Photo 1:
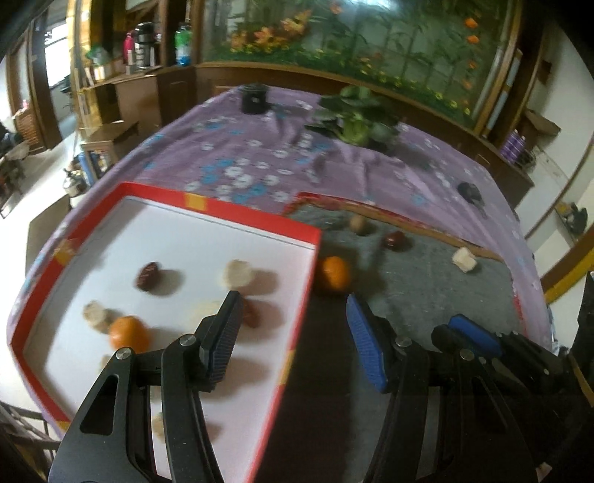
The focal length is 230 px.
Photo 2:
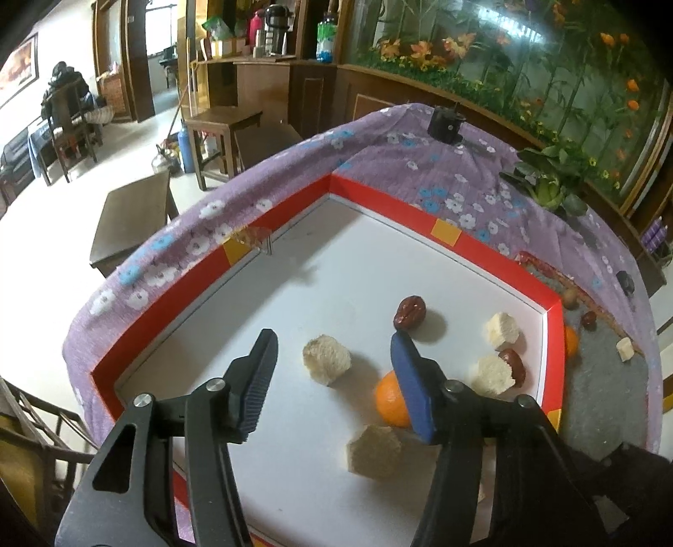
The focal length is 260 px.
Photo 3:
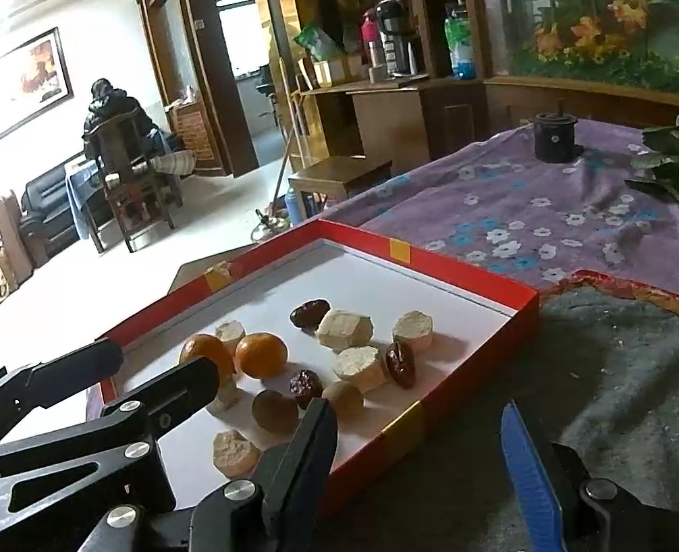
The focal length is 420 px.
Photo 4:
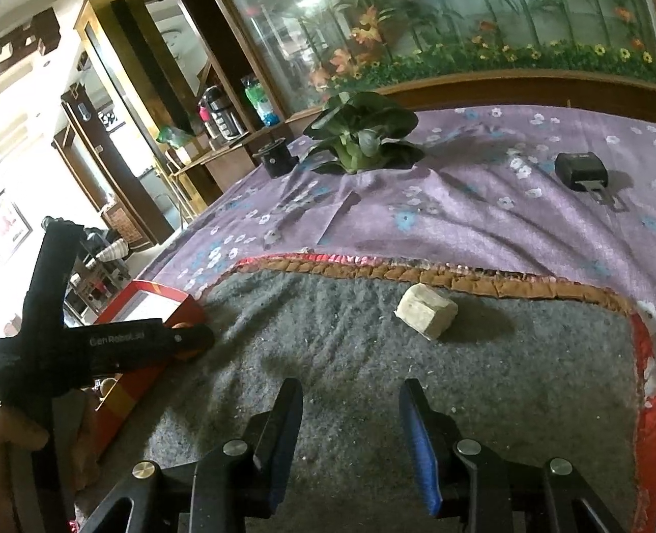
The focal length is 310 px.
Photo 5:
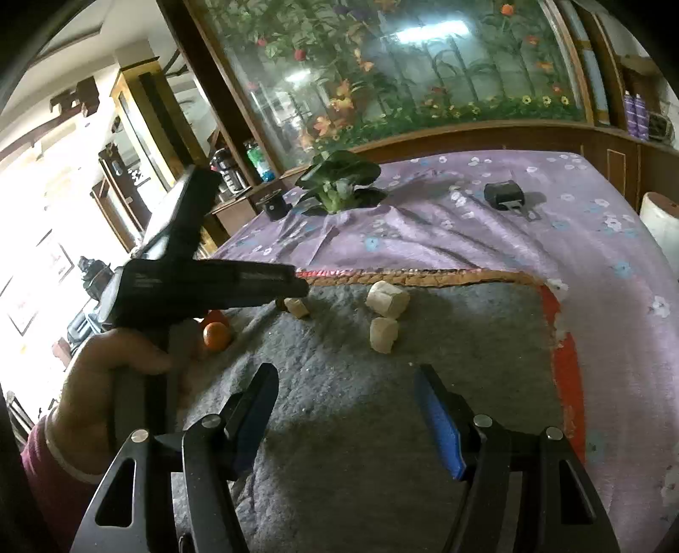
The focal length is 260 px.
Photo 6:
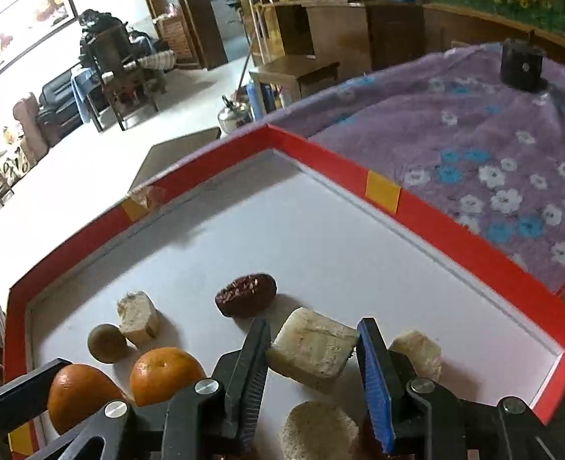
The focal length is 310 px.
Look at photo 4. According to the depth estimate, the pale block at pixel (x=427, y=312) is 0.164 m from the camera.
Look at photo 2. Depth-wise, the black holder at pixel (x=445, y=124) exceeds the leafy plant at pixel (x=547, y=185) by 0.084 m.
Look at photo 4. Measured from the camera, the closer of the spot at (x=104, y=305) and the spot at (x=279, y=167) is the spot at (x=279, y=167).
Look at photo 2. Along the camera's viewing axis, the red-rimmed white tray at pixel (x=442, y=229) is 0.215 m out.
